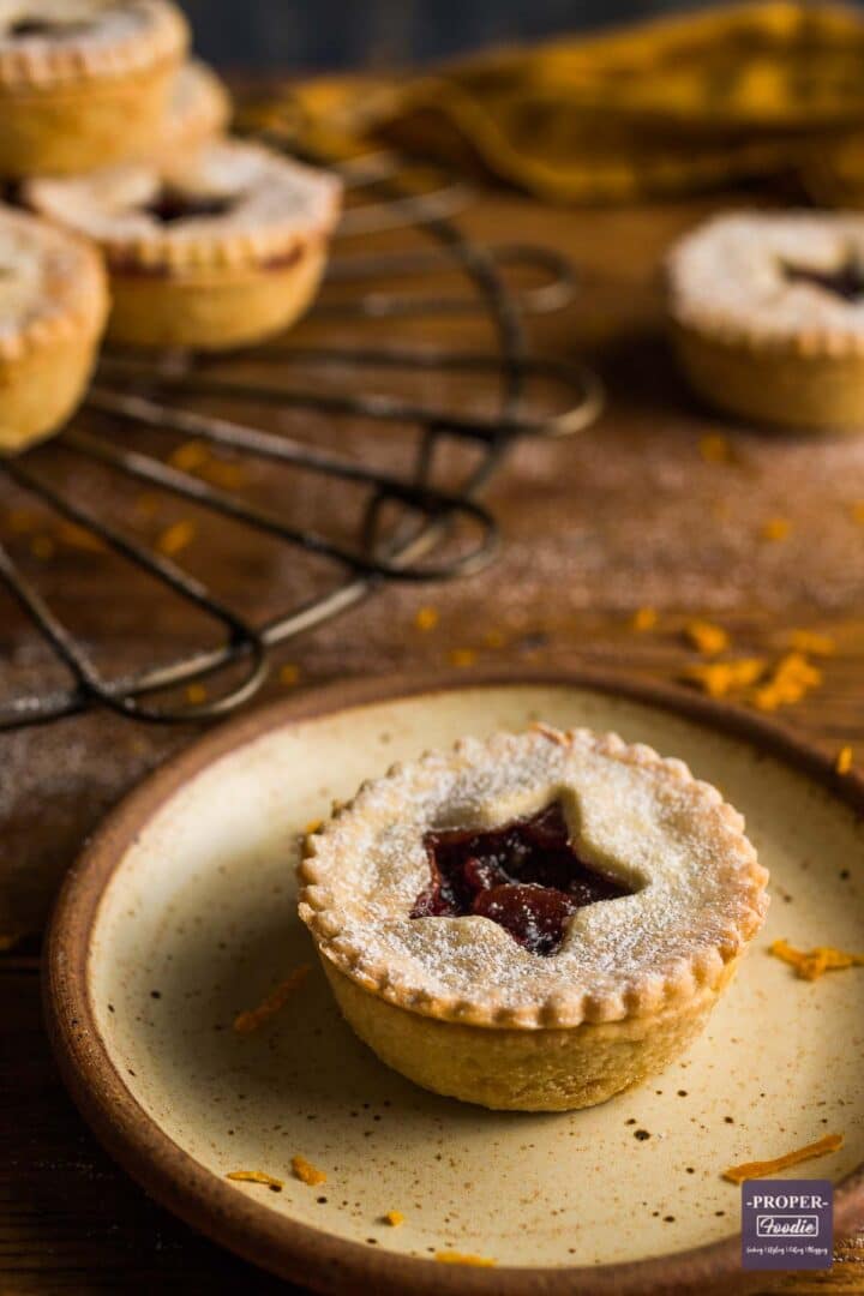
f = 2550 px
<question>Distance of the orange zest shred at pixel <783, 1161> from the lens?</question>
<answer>13.8 inches</answer>
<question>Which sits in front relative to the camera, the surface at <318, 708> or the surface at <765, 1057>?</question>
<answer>The surface at <765, 1057></answer>
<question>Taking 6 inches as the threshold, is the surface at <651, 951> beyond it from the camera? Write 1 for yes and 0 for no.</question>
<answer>1</answer>
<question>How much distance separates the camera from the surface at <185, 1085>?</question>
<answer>14.4 inches</answer>
